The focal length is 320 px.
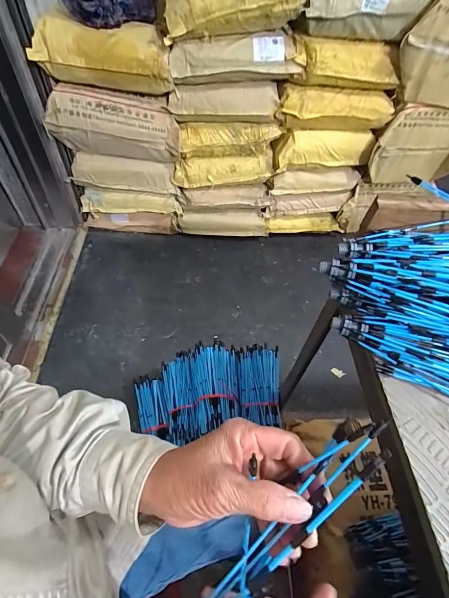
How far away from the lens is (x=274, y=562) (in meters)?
0.204

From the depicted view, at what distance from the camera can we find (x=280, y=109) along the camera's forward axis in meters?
1.145

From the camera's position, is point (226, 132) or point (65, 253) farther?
point (65, 253)

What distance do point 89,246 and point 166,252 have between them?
1.112 feet

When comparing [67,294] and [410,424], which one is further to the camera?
[67,294]

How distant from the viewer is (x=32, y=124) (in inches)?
44.74

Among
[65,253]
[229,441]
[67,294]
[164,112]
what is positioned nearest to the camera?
[229,441]

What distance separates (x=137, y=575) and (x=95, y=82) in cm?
128.2

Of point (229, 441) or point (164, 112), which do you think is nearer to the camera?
point (229, 441)

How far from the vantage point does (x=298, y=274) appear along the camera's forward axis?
4.728 feet

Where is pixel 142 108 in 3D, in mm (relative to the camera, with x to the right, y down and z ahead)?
(-286, -668, 1133)

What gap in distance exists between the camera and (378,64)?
3.402 ft

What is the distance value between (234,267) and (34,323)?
0.807m

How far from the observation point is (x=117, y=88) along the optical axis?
1.078m

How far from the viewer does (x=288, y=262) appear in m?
1.491

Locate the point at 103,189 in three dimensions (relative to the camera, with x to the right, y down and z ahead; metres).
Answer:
(-0.497, -0.446, 1.324)

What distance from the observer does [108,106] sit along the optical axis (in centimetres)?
111.8

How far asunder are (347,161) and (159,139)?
0.752 metres

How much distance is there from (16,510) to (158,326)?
102.8 centimetres

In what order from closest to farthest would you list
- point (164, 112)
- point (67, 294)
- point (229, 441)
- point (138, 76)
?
1. point (229, 441)
2. point (138, 76)
3. point (164, 112)
4. point (67, 294)

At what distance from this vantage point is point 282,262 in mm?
1487

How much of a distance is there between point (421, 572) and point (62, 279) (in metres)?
1.378

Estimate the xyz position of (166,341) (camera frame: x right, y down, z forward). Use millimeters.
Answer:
(-214, 160, 1190)
